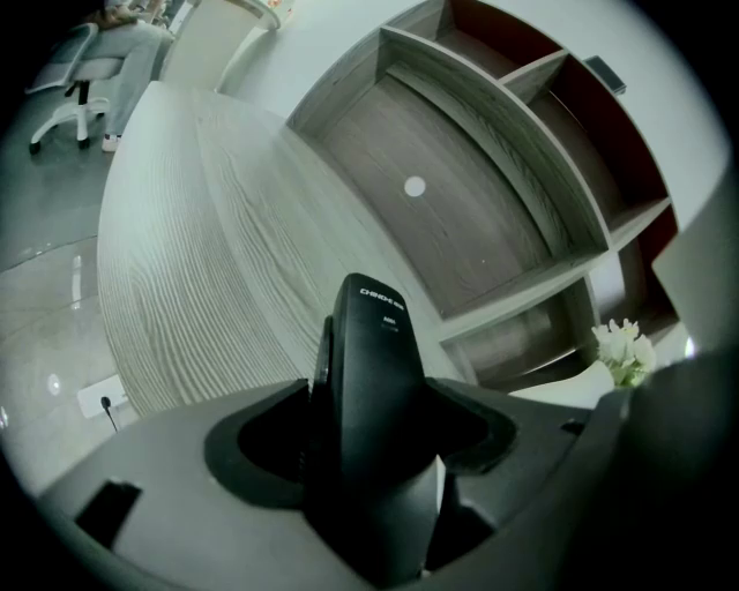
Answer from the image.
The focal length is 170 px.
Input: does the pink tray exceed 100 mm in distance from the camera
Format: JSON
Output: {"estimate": null}
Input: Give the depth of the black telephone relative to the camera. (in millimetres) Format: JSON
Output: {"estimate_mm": 86}
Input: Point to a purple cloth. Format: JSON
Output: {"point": null}
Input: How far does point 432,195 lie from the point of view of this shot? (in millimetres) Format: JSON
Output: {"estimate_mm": 352}
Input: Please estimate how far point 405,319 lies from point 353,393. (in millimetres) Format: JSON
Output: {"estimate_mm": 53}
